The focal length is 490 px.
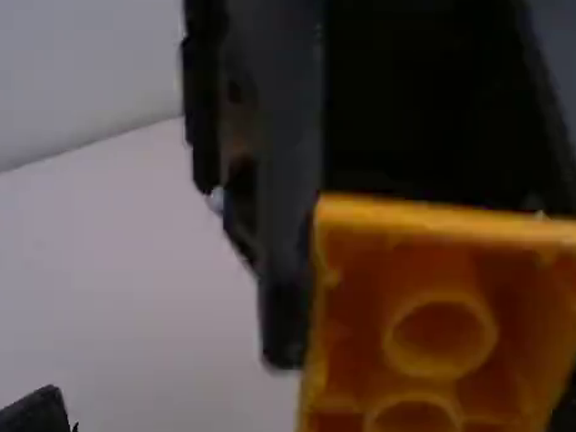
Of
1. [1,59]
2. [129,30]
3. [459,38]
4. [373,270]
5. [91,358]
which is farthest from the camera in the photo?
[129,30]

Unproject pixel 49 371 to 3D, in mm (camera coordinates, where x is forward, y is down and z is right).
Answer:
(341, 109, -168)

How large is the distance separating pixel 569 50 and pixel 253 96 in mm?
54

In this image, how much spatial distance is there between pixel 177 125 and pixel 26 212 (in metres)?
0.34

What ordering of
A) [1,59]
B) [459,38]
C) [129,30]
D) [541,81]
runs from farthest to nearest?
[129,30], [1,59], [459,38], [541,81]

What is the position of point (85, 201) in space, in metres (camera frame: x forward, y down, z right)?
(0.525, -0.015, -0.216)

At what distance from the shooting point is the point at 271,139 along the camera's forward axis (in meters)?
0.06

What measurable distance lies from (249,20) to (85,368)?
339 millimetres

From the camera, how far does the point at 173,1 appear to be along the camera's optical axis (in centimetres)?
66.9

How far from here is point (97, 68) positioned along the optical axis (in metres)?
0.60

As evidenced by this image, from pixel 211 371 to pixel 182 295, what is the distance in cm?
8.9

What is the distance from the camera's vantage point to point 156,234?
1.710 ft

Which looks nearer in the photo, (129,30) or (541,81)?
(541,81)

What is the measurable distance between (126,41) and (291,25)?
1.995 feet

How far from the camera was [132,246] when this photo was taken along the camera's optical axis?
0.49m

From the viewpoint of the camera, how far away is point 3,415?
3.09 inches

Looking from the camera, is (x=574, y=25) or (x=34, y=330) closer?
(x=574, y=25)

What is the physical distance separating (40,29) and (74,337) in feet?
1.04

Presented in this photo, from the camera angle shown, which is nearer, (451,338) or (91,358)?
(451,338)

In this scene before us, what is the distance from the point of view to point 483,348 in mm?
54

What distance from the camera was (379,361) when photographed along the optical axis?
0.06m

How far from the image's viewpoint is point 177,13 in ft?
2.26

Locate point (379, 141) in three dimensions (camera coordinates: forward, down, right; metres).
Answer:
(0.123, -0.019, 0.023)
